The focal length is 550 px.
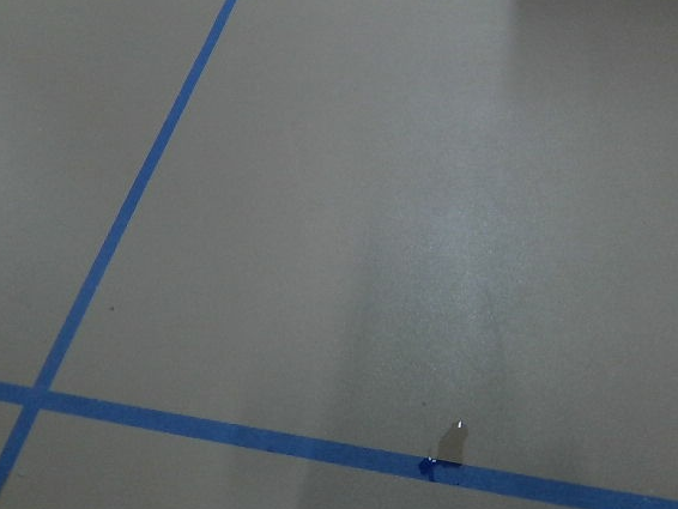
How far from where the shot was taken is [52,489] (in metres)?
0.270

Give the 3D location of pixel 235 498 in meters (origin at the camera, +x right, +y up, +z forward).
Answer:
(-0.048, -0.114, 0.258)

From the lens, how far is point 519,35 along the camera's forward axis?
1.310 ft

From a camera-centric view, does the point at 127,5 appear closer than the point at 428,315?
No

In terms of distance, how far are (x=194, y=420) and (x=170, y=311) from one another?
6.6 centimetres

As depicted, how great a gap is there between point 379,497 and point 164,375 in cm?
12.7

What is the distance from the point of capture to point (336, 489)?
25.5 cm

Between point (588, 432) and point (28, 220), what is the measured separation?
0.353 m

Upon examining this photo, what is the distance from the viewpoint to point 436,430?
0.263 meters

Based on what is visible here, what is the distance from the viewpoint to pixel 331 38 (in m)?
0.422

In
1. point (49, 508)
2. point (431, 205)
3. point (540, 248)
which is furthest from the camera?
point (431, 205)

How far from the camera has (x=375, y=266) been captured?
314 millimetres

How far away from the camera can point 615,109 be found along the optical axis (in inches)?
13.90

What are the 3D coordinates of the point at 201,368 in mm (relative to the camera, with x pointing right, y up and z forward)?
(-73, -60, 293)

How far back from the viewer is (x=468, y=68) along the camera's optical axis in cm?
38.8

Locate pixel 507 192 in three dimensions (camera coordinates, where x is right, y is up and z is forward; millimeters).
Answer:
(100, 37, 330)

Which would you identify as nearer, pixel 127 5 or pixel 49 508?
pixel 49 508

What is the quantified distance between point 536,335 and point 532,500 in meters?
0.078

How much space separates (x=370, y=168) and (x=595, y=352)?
167mm

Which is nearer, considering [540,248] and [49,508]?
[49,508]

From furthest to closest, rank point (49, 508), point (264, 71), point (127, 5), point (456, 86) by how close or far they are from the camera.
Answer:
1. point (127, 5)
2. point (264, 71)
3. point (456, 86)
4. point (49, 508)

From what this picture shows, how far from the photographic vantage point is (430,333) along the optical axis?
11.38 inches

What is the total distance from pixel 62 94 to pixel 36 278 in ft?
0.552
